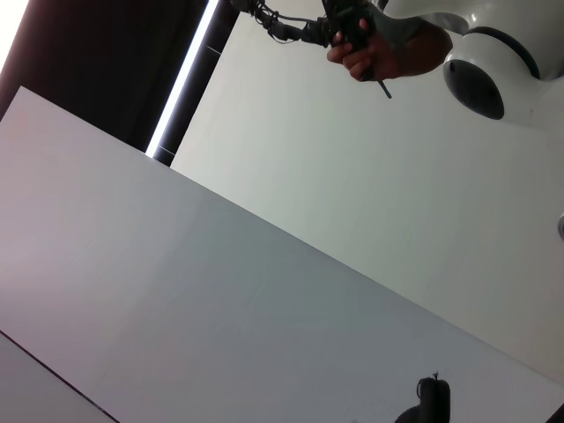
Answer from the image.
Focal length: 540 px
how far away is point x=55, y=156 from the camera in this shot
Depth: 90.8 cm.
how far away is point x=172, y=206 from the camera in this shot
Depth: 81.1 cm.
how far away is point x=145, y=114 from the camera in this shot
Depth: 267.1 cm.
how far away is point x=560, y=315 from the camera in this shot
Depth: 151.2 cm.
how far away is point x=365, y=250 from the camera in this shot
Depth: 174.7 cm.
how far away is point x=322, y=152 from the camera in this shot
Depth: 185.6 cm.
